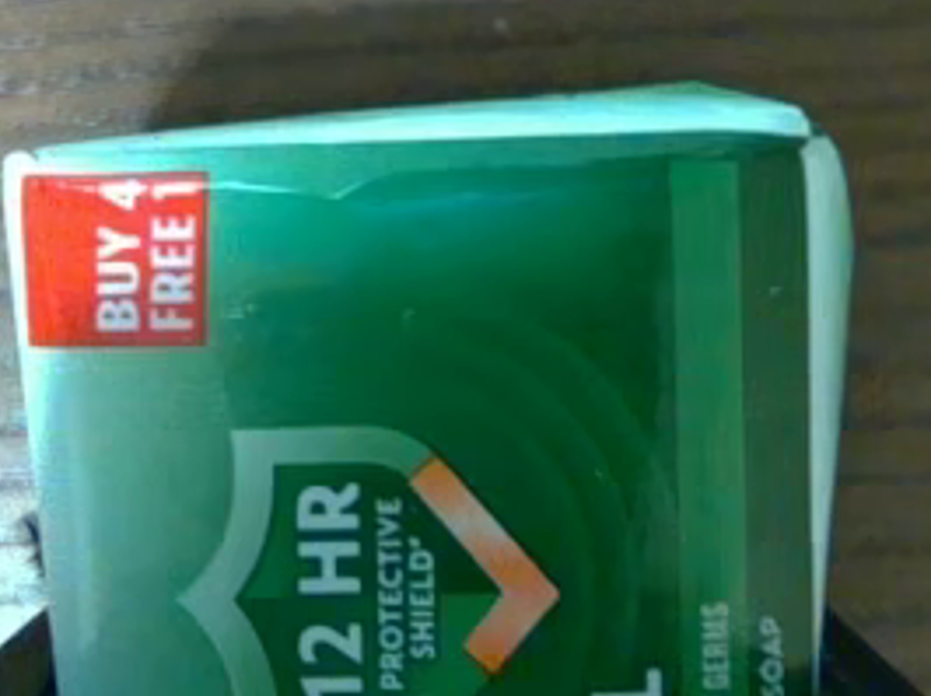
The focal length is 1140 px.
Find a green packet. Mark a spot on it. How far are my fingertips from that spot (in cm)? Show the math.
Where the fingertips would meet: pixel (435, 688), depth ≈ 9.5 cm
Green packet: pixel (435, 341), depth ≈ 6.8 cm
Forward = object depth − fingertip depth = 6.8 − 9.5 = -2.7 cm
Right of the fingertips ≈ 0.0 cm
Down from the fingertips ≈ -3.1 cm
Distance = √(forward² + right² + down²) = √((-2.7)² + 0.0² + (-3.1)²) = 4.1 cm
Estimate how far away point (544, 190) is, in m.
0.067
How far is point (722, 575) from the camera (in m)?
0.068
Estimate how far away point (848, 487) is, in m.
0.098
